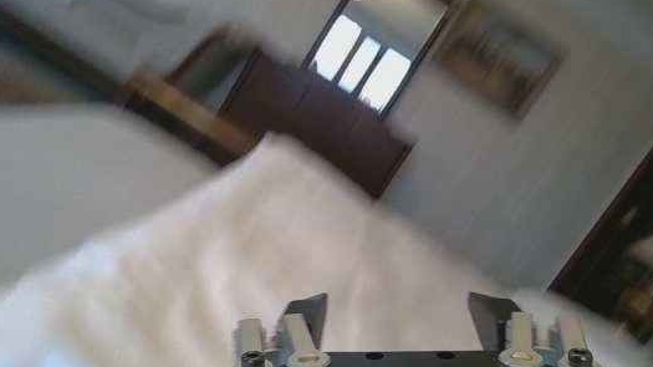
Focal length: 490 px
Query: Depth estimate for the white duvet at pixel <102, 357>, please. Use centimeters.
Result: About 33.7 cm
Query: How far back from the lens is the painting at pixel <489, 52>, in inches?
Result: About 137.6 in
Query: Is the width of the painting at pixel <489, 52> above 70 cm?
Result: No
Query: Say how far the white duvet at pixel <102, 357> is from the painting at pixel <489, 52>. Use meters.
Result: About 3.507 m
